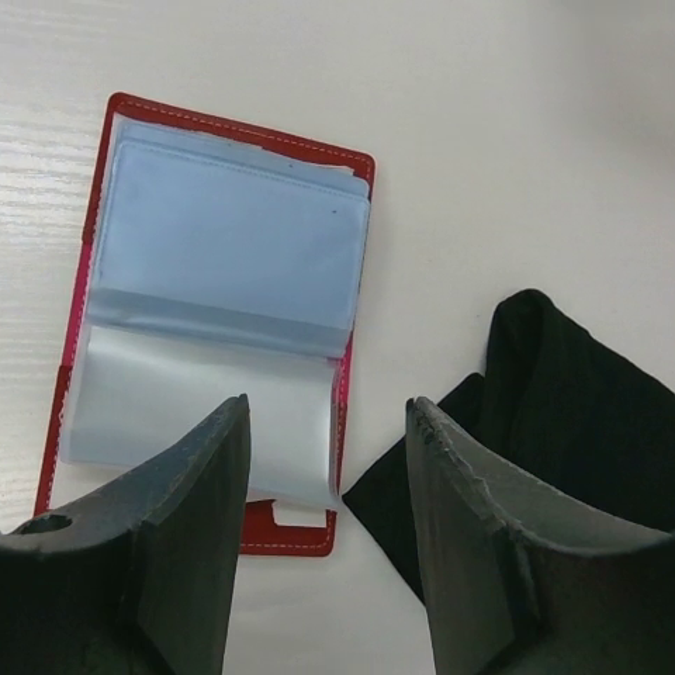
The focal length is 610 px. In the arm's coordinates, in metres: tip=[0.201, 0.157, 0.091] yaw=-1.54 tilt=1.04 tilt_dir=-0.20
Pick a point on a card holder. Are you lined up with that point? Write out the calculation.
Card holder: at (218, 280)
Where the gripper would land, going straight down: (246, 408)
Error right in the picture ~ -0.014 m
Error up in the picture ~ 0.045 m
Picture right, in the arm's axes = (cos(yaw), sin(yaw)) = (cos(-1.54), sin(-1.54)) = (0.031, -1.000)
Picture up, in the arm's axes = (-sin(yaw), cos(yaw)) = (1.000, 0.031)
Move = error right * picture right + error up * picture up = -0.014 * (0.031, -1.000) + 0.045 * (1.000, 0.031) = (0.045, 0.015) m
Goal = tip + move = (0.201, 0.157) + (0.045, 0.015) = (0.246, 0.172) m
Distance to move = sqrt(0.045**2 + 0.015**2) = 0.047 m
Lined up (within 0.02 m)? 0.047 >= 0.02, so no
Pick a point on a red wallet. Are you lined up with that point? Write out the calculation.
Red wallet: at (267, 537)
Where the gripper would land, going straight down: (246, 408)
Error right in the picture ~ 0.009 m
Error up in the picture ~ -0.047 m
Picture right, in the arm's axes = (cos(yaw), sin(yaw)) = (cos(-1.54), sin(-1.54)) = (0.031, -1.000)
Picture up, in the arm's axes = (-sin(yaw), cos(yaw)) = (1.000, 0.031)
Move = error right * picture right + error up * picture up = 0.009 * (0.031, -1.000) + (-0.047) * (1.000, 0.031) = (-0.047, -0.010) m
Goal = tip + move = (0.201, 0.157) + (-0.047, -0.010) = (0.154, 0.147) m
Distance to move = sqrt((-0.047)**2 + (-0.010)**2) = 0.048 m
Lined up (within 0.02 m)? 0.048 >= 0.02, so no
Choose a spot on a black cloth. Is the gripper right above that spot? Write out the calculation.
Black cloth: at (566, 408)
Where the gripper would land, going straight down: (246, 408)
Error right in the picture ~ 0.128 m
Error up in the picture ~ 0.000 m
Picture right, in the arm's axes = (cos(yaw), sin(yaw)) = (cos(-1.54), sin(-1.54)) = (0.031, -1.000)
Picture up, in the arm's axes = (-sin(yaw), cos(yaw)) = (1.000, 0.031)
Move = error right * picture right + error up * picture up = 0.128 * (0.031, -1.000) + 0.000 * (1.000, 0.031) = (0.004, -0.128) m
Goal = tip + move = (0.201, 0.157) + (0.004, -0.128) = (0.205, 0.029) m
Distance to move = sqrt(0.004**2 + (-0.128)**2) = 0.128 m
Lined up (within 0.02 m)? 0.128 >= 0.02, so no
